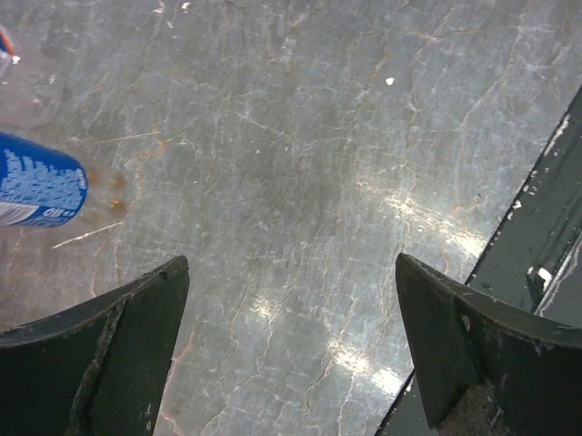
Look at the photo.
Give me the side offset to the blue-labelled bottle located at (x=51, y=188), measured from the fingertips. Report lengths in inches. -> left: 5.9
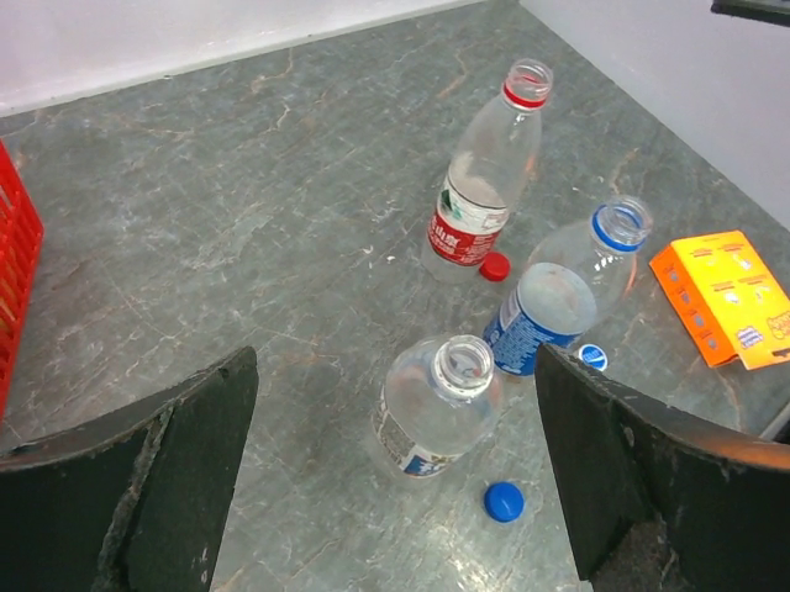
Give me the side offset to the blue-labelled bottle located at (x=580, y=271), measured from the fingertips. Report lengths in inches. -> right: 4.2
